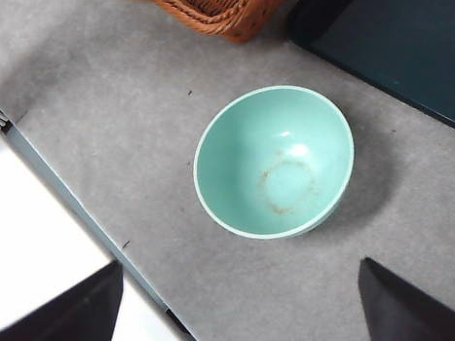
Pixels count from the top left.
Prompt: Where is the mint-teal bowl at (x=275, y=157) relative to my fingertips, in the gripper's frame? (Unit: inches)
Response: 1.2 in to the right, 2.1 in down, 9.8 in forward

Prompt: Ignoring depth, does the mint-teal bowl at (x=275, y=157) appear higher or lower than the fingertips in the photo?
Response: higher

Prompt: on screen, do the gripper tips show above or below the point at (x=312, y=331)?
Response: above

